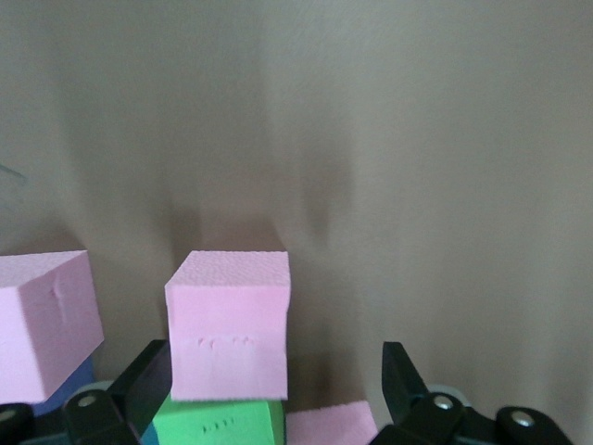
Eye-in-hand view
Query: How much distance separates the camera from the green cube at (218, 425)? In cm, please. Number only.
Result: 17.1
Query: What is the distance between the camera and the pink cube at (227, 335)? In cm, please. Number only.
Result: 16.5
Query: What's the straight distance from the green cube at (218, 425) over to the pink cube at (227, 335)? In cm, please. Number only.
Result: 4.7
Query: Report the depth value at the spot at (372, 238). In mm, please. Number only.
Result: 230
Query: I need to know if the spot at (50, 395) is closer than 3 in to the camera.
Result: nope
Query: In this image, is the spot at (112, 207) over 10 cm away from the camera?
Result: yep
